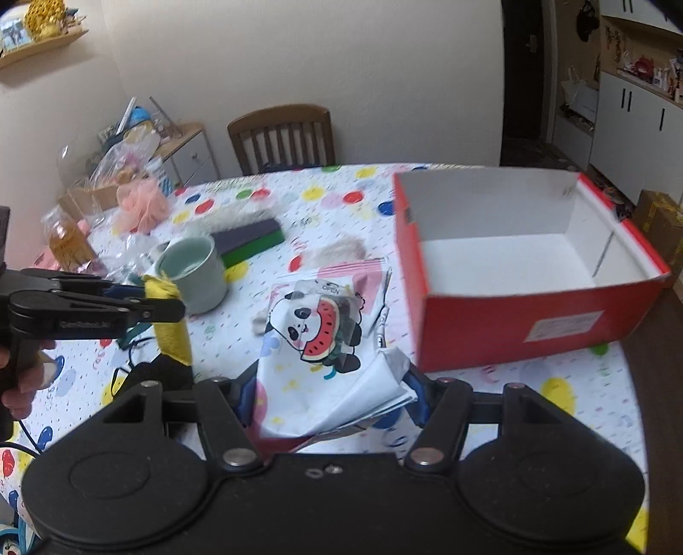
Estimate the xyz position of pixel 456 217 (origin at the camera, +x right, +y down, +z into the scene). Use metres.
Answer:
(0.166, -0.101, 0.404)

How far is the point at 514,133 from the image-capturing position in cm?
243.1

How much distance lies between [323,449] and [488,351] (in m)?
0.175

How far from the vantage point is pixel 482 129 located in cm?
113.3

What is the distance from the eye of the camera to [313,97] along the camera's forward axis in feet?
3.654

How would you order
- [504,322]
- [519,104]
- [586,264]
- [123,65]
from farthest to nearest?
[519,104] → [123,65] → [586,264] → [504,322]

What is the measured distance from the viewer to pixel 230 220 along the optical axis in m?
0.483

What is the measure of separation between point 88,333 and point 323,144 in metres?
1.218

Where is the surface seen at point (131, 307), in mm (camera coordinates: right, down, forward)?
(-137, 11, 182)

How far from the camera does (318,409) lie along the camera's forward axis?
114 millimetres

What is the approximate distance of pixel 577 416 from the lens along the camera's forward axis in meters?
0.227

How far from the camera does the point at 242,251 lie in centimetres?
45.7

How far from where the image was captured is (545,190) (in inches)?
14.13

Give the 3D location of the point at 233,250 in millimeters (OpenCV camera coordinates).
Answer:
(-149, -59, 449)

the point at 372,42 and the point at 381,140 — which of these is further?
the point at 381,140

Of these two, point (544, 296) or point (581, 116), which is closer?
point (544, 296)

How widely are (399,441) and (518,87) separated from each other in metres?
3.165

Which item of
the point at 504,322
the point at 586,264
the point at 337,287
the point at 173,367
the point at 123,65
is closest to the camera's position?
the point at 337,287

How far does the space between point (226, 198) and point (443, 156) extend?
101.7 cm

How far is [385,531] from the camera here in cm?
3.8

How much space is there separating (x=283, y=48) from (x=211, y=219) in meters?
0.941

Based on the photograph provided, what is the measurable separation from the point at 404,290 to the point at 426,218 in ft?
0.359
